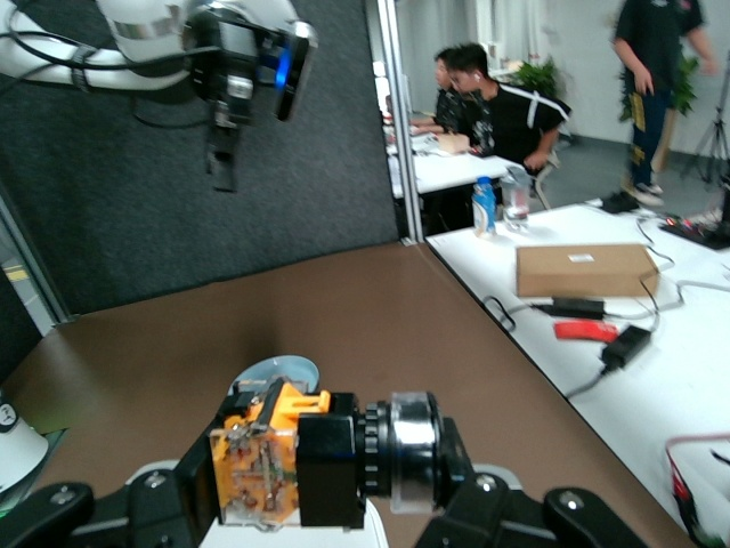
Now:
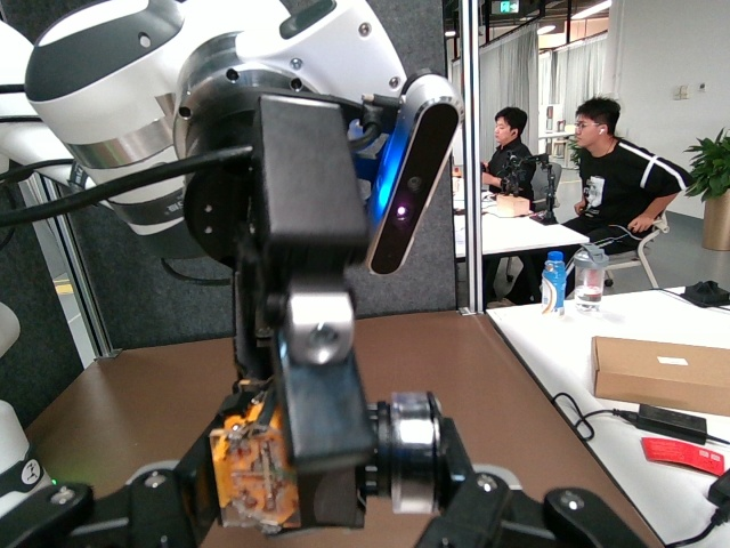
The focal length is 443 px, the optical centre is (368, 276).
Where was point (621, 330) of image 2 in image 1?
[544, 241]
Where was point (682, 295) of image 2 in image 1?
[599, 206]
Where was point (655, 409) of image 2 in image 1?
[565, 299]
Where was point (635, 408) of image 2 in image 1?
[550, 300]
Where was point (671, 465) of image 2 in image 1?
[575, 340]
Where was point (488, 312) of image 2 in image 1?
[428, 240]
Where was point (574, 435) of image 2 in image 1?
[498, 329]
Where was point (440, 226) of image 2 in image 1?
[376, 163]
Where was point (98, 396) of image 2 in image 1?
[62, 357]
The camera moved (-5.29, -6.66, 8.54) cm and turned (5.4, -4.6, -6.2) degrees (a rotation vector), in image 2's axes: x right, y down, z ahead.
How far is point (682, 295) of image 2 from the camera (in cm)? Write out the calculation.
Same point in image 1: (599, 206)
Lens distortion: small
Corrected for the turn = (599, 206) rotated by (-5.4, 4.6, 6.2) degrees = (648, 274)
Disparity in x = 648 - 682 = -34 px
Pixels from centre = 648 - 368 = 280 px
Depth = (focal length · move right - pixels from centre · move ahead) / disparity = (443 · (-5.29) - 280 · 8.54) / (-34) = (-2343.47 - 2391.2) / (-34) = -4734.67 / (-34) = 139.3 cm
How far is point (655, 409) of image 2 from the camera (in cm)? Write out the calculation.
Same point in image 1: (565, 299)
Lens distortion: small
Corrected for the turn = (565, 299) rotated by (-5.4, 4.6, 6.2) degrees = (606, 367)
Disparity in x = 606 - 655 = -49 px
Pixels from centre = 606 - 368 = 238 px
Depth = (focal length · move right - pixels from centre · move ahead) / disparity = (443 · (-5.29) - 238 · 8.54) / (-49) = (-2343.47 - 2032.52) / (-49) = -4375.99 / (-49) = 89.3 cm
